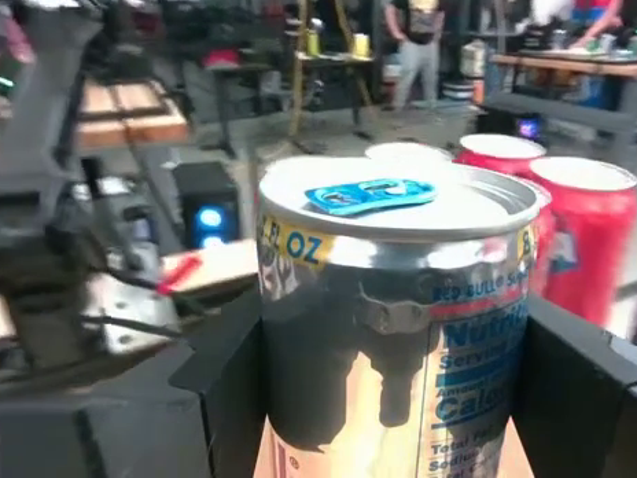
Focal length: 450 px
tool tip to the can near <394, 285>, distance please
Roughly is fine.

5cm, roughly.

